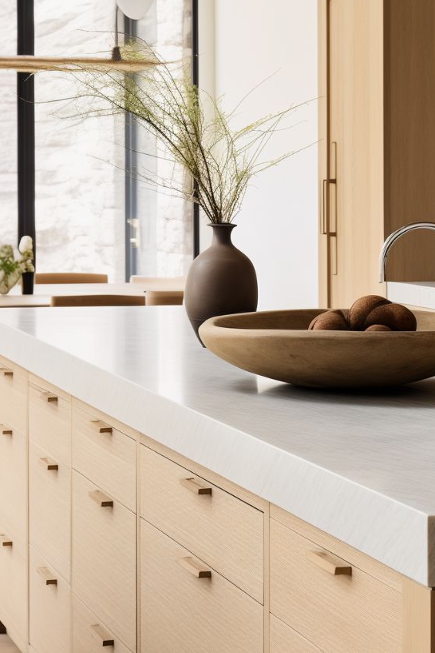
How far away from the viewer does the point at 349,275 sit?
5.49 metres

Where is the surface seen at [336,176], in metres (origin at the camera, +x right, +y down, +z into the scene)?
(0.44, -0.55, 5.57)

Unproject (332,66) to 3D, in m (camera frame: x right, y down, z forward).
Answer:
(0.43, -0.96, 5.57)

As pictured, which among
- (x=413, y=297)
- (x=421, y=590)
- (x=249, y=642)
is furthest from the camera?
(x=413, y=297)

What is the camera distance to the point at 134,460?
8.66 ft

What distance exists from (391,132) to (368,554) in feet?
11.8

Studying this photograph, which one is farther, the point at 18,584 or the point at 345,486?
the point at 18,584

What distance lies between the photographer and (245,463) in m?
1.99

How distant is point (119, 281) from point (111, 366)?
17.3 ft

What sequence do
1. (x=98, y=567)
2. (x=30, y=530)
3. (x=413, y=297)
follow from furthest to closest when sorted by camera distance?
(x=413, y=297)
(x=30, y=530)
(x=98, y=567)

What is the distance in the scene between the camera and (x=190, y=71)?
7821 millimetres

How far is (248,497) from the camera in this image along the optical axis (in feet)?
6.77

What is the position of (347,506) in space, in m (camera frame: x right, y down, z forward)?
(0.14, 0.19, 1.66)

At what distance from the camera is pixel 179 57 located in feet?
25.8

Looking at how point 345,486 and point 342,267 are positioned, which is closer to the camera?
point 345,486

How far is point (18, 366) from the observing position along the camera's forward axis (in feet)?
12.2

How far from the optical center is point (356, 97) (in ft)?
17.6

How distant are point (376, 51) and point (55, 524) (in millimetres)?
2449

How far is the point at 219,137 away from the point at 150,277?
2.11 meters

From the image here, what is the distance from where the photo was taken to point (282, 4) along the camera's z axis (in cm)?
644

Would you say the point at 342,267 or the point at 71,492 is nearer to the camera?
the point at 71,492

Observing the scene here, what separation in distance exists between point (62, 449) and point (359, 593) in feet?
5.26

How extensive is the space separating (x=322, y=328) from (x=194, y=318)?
0.88 m
